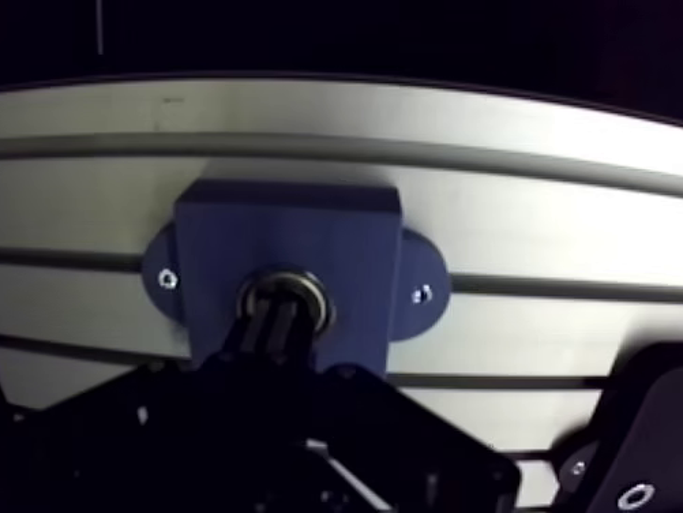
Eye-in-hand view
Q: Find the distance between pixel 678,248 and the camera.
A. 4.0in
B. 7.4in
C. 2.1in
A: B.
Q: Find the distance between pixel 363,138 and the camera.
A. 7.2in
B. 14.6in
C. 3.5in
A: A.
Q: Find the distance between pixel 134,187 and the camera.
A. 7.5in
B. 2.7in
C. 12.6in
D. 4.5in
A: A.
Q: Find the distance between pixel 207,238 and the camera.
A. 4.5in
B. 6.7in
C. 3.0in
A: B.
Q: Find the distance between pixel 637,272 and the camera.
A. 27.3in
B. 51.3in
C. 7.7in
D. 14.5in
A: C.
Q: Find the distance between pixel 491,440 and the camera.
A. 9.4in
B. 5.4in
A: A.
